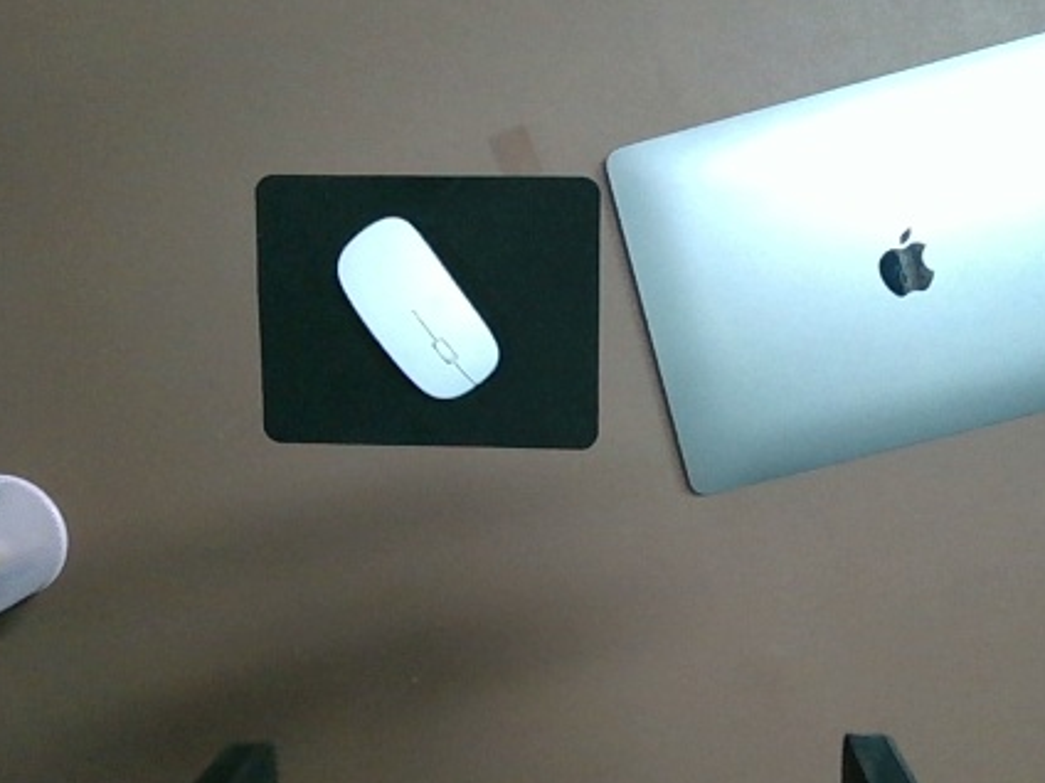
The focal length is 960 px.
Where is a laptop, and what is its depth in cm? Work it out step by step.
Location: (918, 254)
Endpoints: (862, 83), (954, 433)
Apparent size = √((954 - 862)² + (433 - 83)²) = 362 px
Actual size ≈ 21.0 cm
Distance from the camera = focal length · actual size / apparent size = 960 · 21.0 / 362 = 55.7 cm
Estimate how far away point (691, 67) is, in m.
0.547
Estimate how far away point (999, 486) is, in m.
0.573
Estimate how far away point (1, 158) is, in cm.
57.1
